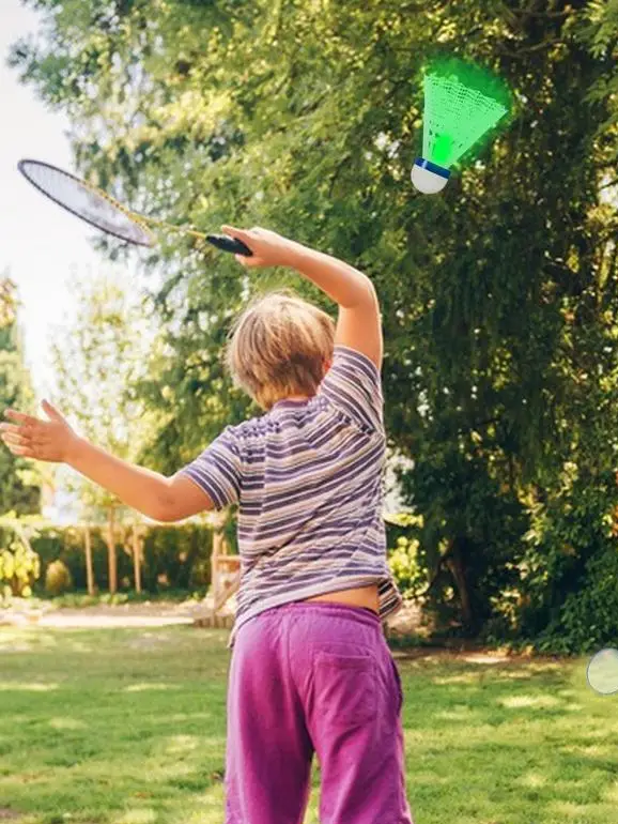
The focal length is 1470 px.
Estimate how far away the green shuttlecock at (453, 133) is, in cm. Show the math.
Opposite edges: (453, 58), (436, 193)
Real size: about 40.0 cm
Size in the image = sqrt((453 - 436)^2 + (193 - 58)^2) = 136 px
Distance = focal length * real size / size in the image = 1470 * 40.0 / 136 = 432.4 cm
